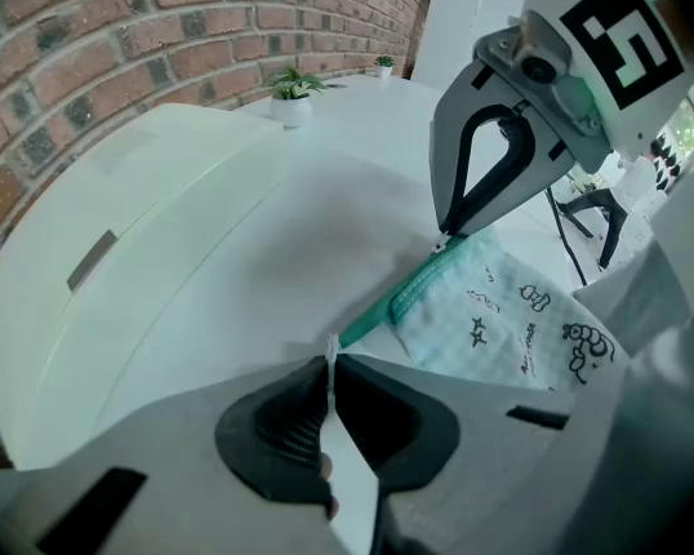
**Question:** How far does the camera sit from the spot at pixel x=221, y=274?
**Answer:** ~12.4 cm.

**Question:** Of the spot at pixel x=408, y=360 and the spot at pixel x=404, y=158, which has the smaller depth?
**Answer:** The spot at pixel x=408, y=360.

**Question:** What's the depth to the spot at pixel x=270, y=316?
**Answer:** ~11.8 cm.

**Question:** The spot at pixel x=203, y=283 or the spot at pixel x=475, y=176, which one's closer?
**Answer:** The spot at pixel x=203, y=283.

**Question:** Judging from the image, how far is the spot at pixel x=408, y=360 from the spot at pixel x=316, y=327?
**Answer:** ~6.0 cm.

**Question:** Can you tell how far the spot at pixel x=316, y=327 is from the camera?
**Answer:** ~12.1 cm.

